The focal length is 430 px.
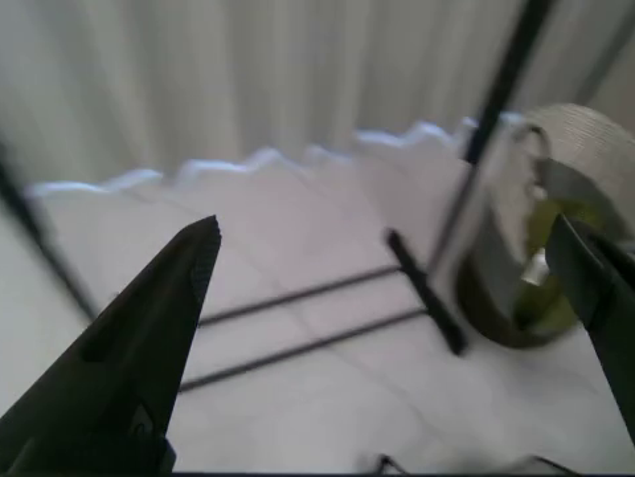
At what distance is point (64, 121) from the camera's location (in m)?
1.14

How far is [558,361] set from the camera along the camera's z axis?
1.02 meters

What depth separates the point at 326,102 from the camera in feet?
4.35

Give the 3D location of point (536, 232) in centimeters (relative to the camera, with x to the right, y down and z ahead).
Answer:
(35.4, -1.0, 66.1)

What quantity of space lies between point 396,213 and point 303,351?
54.1cm

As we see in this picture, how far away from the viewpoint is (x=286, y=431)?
0.90 metres

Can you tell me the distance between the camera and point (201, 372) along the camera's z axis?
38.12 inches

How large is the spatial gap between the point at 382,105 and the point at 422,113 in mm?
179

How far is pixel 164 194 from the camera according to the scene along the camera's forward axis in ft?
4.32

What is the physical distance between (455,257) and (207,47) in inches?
34.53

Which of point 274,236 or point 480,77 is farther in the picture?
point 480,77

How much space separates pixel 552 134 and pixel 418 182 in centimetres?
49.2

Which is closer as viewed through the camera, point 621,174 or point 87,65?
point 621,174

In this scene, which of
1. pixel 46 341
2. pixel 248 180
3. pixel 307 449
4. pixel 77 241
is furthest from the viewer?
pixel 248 180

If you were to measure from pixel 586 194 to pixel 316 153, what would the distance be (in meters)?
0.83

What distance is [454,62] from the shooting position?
1386mm

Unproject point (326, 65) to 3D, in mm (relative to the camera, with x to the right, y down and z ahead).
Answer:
(29, -501, 1236)

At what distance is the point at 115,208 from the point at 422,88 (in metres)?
1.04

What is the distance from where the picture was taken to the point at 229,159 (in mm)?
1382

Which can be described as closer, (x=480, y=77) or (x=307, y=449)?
(x=307, y=449)

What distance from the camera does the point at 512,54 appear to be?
635 millimetres

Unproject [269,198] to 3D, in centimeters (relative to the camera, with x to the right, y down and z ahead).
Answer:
(-14.3, -12.5, 133.4)

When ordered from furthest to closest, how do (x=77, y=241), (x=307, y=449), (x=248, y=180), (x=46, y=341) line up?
(x=248, y=180)
(x=77, y=241)
(x=46, y=341)
(x=307, y=449)
